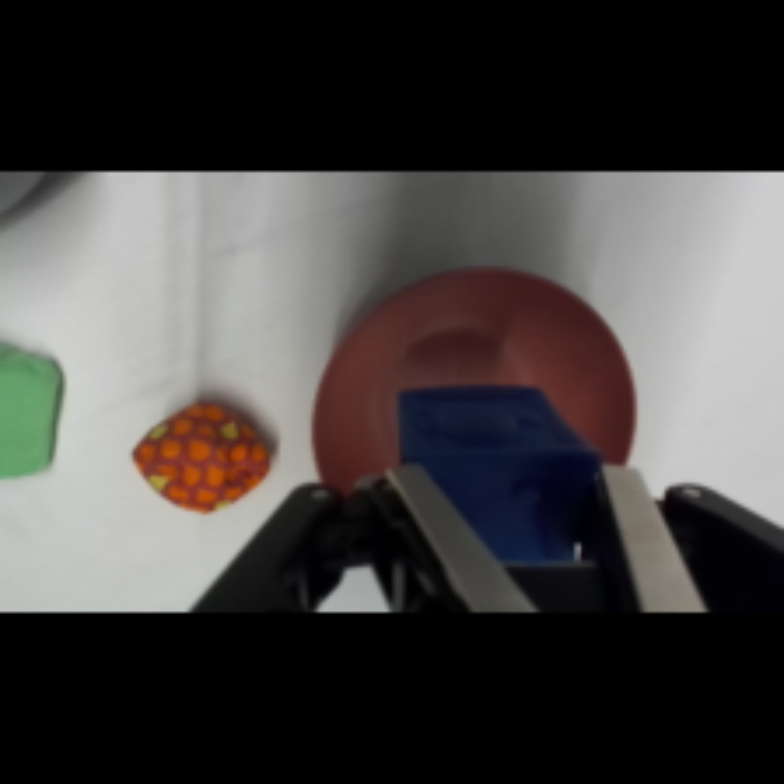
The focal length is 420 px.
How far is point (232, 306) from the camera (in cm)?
26.3
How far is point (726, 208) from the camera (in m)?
0.264
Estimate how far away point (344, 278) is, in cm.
26.3
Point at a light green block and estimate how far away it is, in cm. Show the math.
Position in the image: (29, 386)
Edge pixels: (31, 358), (31, 474)
Size in pixels = 474 - 358 = 116 px
Actual size ≈ 7.5 cm
Distance from the camera = focal length × actual size / size in pixels = 420 × 7.5 / 116 = 27.2 cm
